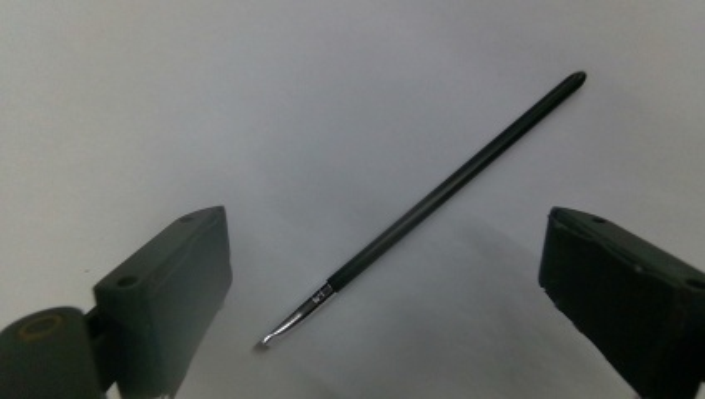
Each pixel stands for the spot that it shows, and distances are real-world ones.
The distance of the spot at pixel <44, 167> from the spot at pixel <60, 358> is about 0.126m.
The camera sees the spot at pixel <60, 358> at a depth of 0.050m.
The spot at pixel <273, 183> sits 0.133m from the camera.
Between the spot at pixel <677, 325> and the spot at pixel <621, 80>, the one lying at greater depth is the spot at pixel <621, 80>.
